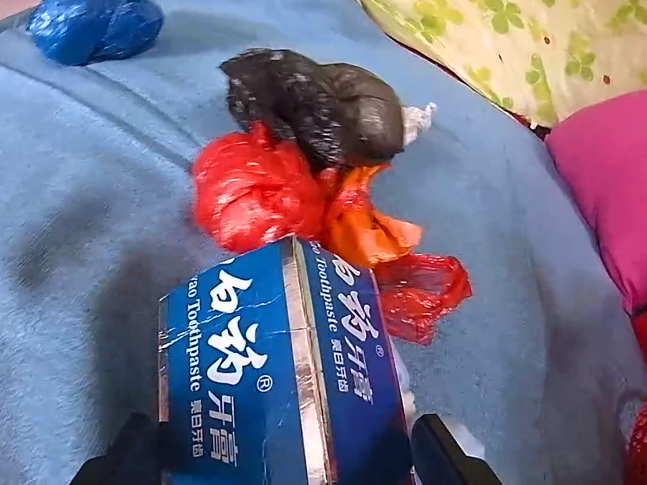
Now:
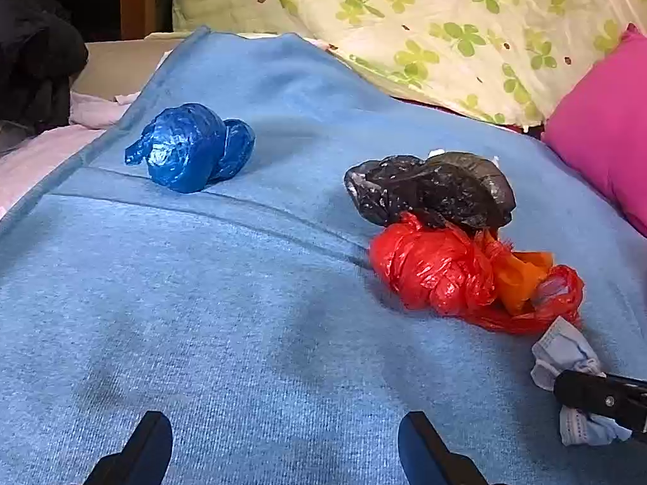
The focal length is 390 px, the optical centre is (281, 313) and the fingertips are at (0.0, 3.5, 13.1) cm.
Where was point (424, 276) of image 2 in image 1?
[215, 195]
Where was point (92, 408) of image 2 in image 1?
out of view
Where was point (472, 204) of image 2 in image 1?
[328, 124]
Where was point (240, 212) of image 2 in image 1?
[98, 93]
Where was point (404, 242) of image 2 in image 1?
[224, 151]
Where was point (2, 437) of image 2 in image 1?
out of view
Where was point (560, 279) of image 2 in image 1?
[444, 274]
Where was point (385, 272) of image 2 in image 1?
[193, 183]
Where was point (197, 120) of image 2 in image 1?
out of view
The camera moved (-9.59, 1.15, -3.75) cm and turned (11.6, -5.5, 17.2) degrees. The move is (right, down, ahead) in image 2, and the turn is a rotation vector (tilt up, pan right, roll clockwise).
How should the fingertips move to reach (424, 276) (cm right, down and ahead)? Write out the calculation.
In image 1: (215, 195)
Lens distortion: small
Corrected for the turn = (215, 195) rotated by (-11.6, 5.5, -17.2) degrees = (235, 295)
Parallax in x = 235 - 424 = -189 px
Pixels from centre = 235 - 281 = -46 px
Depth = (focal length * move right - pixels from centre * move ahead) / parallax = (390 * (-9.59) - (-46) * (-3.75)) / (-189) = (-3740.1 - 172.5) / (-189) = -3912.6 / (-189) = 20.7 cm
Right of the camera ~ 8.0 cm
Down from the camera ~ -2.1 cm
From the fingertips = (right, down, depth) - fingertips = (8.0, -2.1, 20.7) - (0.0, 3.5, 13.1) = (8.0, -5.6, 7.6) cm
Is that point where the fingertips would close? no
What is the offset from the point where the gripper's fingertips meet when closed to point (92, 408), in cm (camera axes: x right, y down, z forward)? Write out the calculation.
In image 1: out of view, so can't triangulate
Depth by eye ~ 15.9 cm
Right of the camera ~ -8.6 cm
Down from the camera ~ 4.3 cm
From the fingertips = (right, down, depth) - fingertips = (-8.6, 4.3, 15.9) - (0.0, 3.5, 13.1) = (-8.6, 0.8, 2.8) cm
Is that point where the fingertips would close? no
